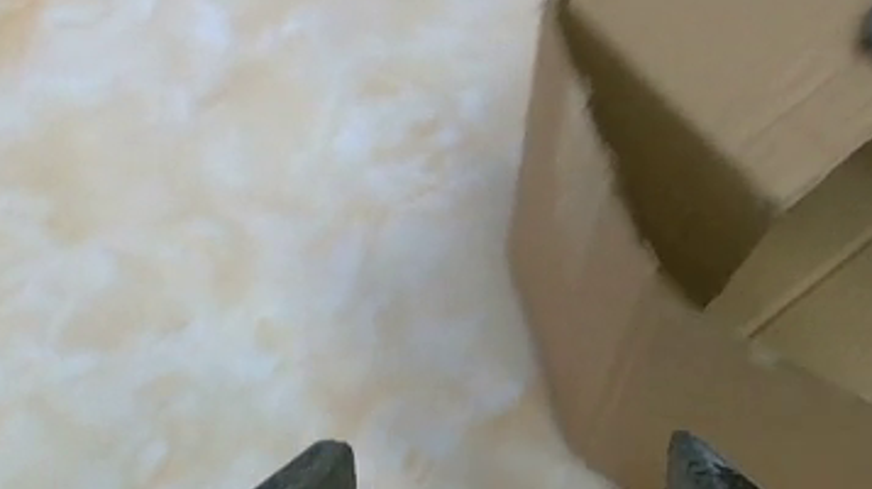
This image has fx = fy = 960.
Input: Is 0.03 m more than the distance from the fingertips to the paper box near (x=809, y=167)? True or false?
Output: false
